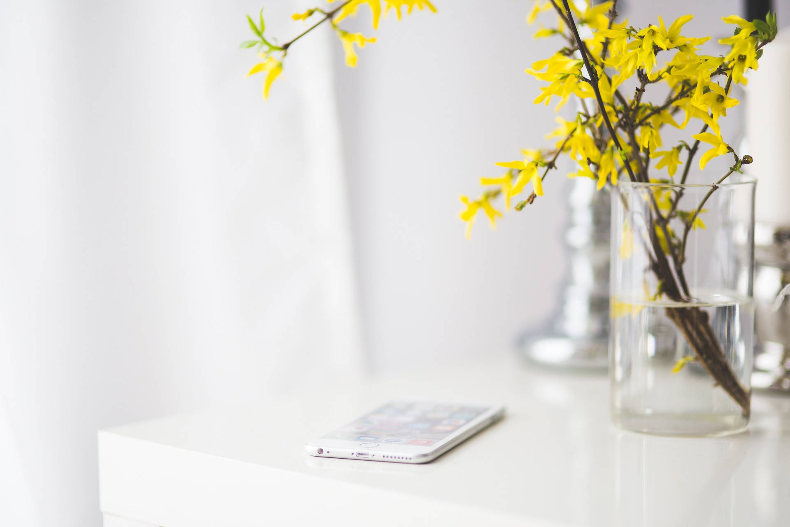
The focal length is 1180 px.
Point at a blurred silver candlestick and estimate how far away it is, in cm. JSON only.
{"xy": [580, 288], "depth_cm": 89.2}
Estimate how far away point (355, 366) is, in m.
1.201
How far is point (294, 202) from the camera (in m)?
1.109
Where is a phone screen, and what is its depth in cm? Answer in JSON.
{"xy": [407, 423], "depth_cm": 67.3}
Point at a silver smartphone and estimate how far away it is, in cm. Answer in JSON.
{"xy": [406, 430], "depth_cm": 65.6}
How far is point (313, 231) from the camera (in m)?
1.140
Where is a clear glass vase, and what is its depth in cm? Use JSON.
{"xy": [682, 306], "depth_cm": 65.5}
